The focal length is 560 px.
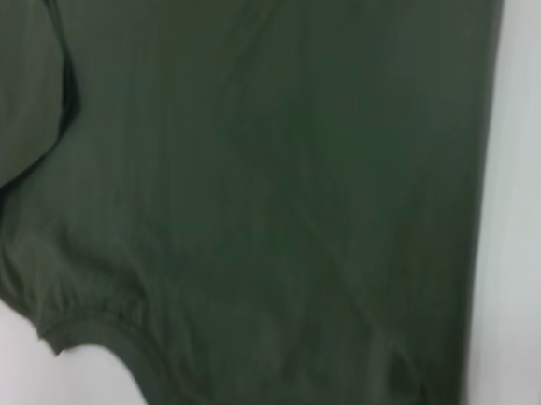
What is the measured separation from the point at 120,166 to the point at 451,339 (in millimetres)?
255

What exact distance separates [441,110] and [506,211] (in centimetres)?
4.8

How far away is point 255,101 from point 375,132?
0.258 feet

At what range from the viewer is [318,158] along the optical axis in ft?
0.89

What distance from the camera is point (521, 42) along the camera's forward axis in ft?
0.69

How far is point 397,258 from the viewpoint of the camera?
24.3cm

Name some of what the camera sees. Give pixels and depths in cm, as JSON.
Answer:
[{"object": "shirt", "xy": [259, 194], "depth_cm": 30.0}, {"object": "worktop", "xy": [539, 214], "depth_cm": 20.6}]

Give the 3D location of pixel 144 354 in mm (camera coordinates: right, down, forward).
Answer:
(-81, 98, 367)

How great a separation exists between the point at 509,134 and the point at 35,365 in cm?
42.0

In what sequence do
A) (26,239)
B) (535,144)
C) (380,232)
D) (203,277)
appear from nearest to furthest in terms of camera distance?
1. (535,144)
2. (380,232)
3. (203,277)
4. (26,239)

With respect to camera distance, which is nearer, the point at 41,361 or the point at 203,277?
the point at 203,277

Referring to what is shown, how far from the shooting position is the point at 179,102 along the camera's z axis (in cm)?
34.9

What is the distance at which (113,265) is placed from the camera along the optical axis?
39.5 centimetres

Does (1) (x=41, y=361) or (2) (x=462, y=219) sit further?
(1) (x=41, y=361)

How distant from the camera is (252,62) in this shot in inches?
11.99

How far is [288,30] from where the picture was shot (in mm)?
287

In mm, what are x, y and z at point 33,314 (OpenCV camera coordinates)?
(-196, 93, 475)

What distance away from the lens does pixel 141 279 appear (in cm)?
37.2
